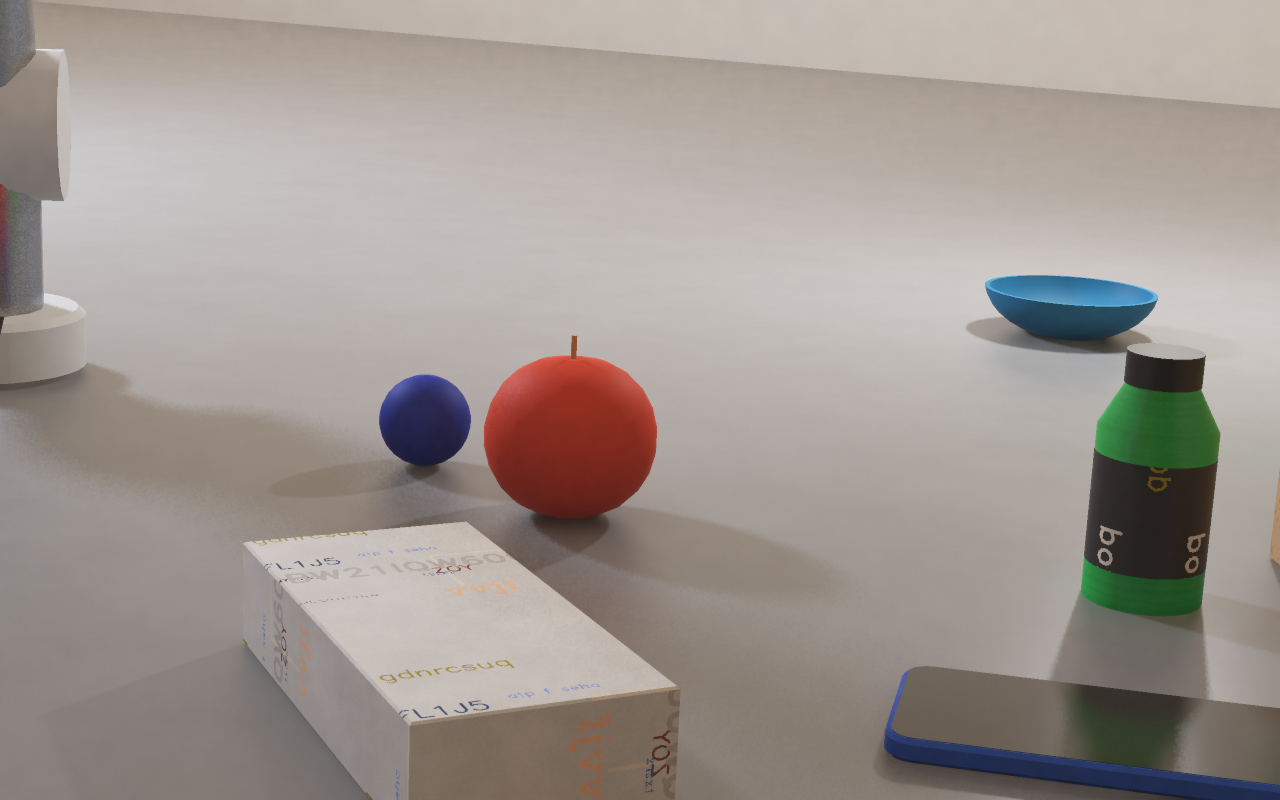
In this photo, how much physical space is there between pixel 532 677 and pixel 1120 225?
135.0 cm

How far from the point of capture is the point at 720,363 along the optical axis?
122.7 cm

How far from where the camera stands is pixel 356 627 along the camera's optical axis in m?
0.651

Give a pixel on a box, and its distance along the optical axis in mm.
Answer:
(455, 670), 618 mm

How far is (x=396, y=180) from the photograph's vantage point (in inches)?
76.56

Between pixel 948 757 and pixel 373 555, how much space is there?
0.686ft

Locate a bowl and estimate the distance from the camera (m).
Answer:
(1070, 315), 1.308 m

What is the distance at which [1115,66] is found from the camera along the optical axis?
3.290 m

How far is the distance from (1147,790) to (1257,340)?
2.563ft

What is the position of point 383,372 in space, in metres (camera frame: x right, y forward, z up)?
(-0.143, 1.166, 0.015)

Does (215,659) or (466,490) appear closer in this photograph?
(215,659)

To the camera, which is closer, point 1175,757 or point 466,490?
point 1175,757

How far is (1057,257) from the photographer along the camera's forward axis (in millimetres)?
1668

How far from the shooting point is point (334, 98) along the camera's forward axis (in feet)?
8.801

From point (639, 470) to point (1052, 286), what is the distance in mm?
599

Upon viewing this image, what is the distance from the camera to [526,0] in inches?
150.96

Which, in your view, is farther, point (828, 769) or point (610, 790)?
point (828, 769)

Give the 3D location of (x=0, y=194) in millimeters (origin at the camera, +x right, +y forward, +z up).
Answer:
(-332, 1083, 107)

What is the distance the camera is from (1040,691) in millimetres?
704
